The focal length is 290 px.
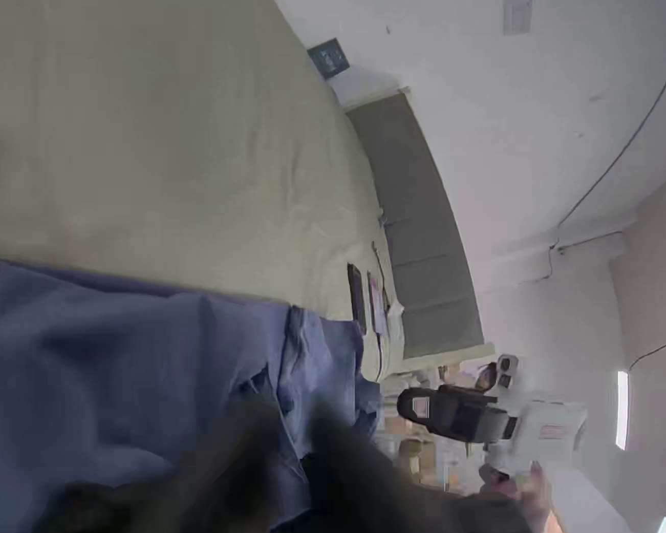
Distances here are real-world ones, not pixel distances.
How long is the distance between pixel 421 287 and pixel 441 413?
29.73 inches

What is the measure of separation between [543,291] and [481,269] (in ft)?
3.501

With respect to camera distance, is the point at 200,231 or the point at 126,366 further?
the point at 200,231

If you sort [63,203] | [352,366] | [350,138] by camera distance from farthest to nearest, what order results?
[350,138] → [352,366] → [63,203]

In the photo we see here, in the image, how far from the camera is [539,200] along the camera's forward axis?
2.684 m

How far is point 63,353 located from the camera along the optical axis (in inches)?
3.29

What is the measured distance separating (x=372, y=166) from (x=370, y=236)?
1.367ft

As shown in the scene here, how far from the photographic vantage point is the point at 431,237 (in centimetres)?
101.3

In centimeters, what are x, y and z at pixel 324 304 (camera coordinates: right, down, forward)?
(-1.2, 5.7, 42.6)

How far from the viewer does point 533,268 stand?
370.0cm

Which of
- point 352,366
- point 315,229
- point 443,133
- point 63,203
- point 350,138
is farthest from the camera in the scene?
point 443,133

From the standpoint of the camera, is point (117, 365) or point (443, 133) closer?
point (117, 365)

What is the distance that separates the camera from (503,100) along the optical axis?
136.3 centimetres

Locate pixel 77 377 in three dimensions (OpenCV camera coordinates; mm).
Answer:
(-110, 49, 87)

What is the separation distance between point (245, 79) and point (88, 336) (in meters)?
0.366

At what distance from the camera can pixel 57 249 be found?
94 millimetres

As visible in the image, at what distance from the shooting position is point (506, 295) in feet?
12.563

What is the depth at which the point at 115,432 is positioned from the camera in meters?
0.091

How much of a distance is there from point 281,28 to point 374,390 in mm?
845

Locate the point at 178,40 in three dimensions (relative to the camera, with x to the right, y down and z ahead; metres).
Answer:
(-0.141, -0.224, 0.198)

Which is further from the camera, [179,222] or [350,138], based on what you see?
[350,138]

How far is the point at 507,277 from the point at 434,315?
11.899 ft

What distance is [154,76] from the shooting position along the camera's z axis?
0.552ft
